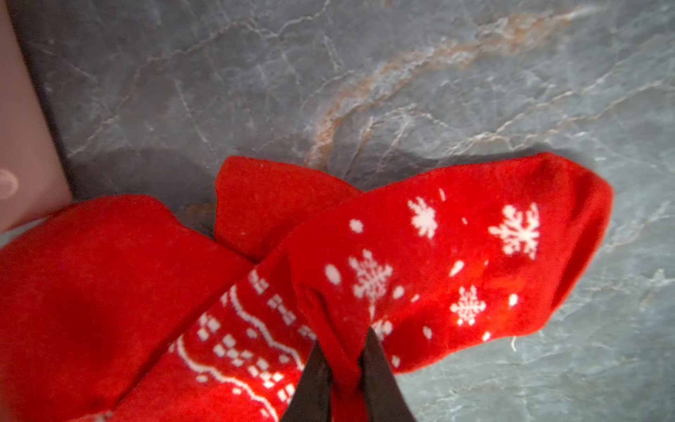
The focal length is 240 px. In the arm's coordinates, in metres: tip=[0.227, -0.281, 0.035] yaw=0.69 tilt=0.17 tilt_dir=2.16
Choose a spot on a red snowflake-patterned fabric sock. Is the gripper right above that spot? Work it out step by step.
Red snowflake-patterned fabric sock: pixel (451, 258)
Where the gripper would land: (340, 304)
Offset right in the picture ≈ 0.041 m
Offset up in the picture ≈ 0.034 m
Picture right, in the arm's axes = (cos(yaw), sin(yaw)) = (cos(0.69), sin(0.69)) = (0.771, 0.637)
Picture up, in the arm's axes = (-sin(yaw), cos(yaw)) = (-0.637, 0.771)
Move = offset right * picture right + offset up * picture up = 0.041 * (0.771, 0.637) + 0.034 * (-0.637, 0.771) = (0.010, 0.052) m
Target = tip + move = (0.227, -0.281) + (0.010, 0.052) = (0.237, -0.229) m
Distance to move = sqrt(0.010^2 + 0.052^2) = 0.053 m
Lined up (within 0.02 m)? 0.053 >= 0.02, so no
